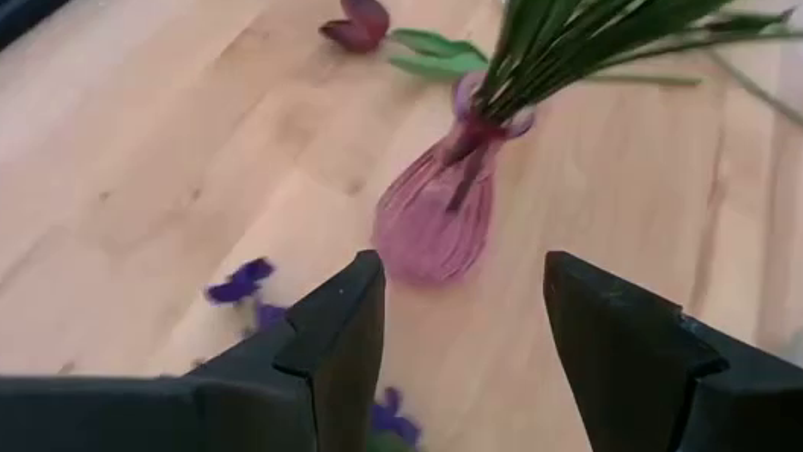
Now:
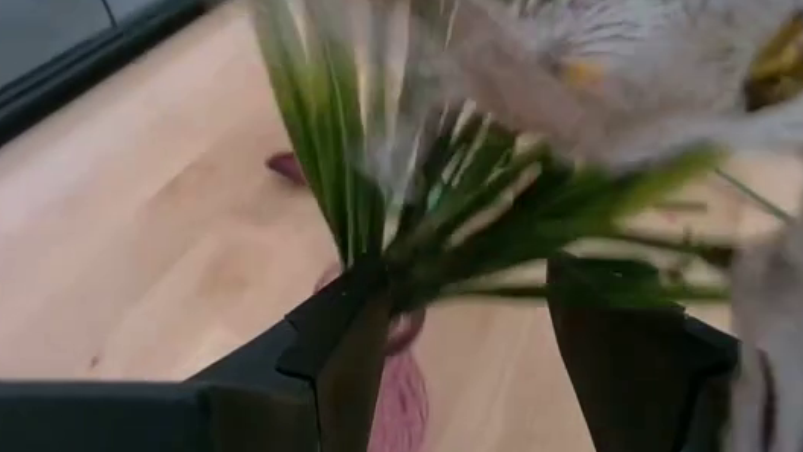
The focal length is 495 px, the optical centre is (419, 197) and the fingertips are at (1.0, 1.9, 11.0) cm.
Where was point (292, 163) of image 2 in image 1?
[348, 28]
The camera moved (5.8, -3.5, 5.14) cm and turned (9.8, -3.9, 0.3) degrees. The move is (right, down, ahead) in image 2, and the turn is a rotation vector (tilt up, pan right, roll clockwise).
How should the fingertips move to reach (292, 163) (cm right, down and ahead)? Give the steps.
Match in image 1: (348, 28)
Lens distortion: small
With the camera's turn undone = (348, 28) rotated by (-9.8, 3.9, -0.3) degrees = (384, 119)
Shift in x = 384 - 292 = 92 px
Pixels from centre = 384 - 419 = -35 px
Depth = (focal length * move right - pixels from centre * move ahead) / shift = (495 * 5.8 - (-35) * 5.14) / 92 = (2871 - (-179.9)) / 92 = 3050.9 / 92 = 33.2 cm
Right of the camera = (x - centre x) * depth / focal length = (292 - 419) * 33.2 / 495 = -8.5 cm
Down from the camera = (y - centre y) * depth / focal length = (163 - 197) * 33.2 / 495 = -2.3 cm
Offset = (right, down, depth) - fingertips = (-8.5, -2.3, 33.2) - (1.0, 1.9, 11.0) = (-9.5, -4.2, 22.2) cm
Between the fingers? no
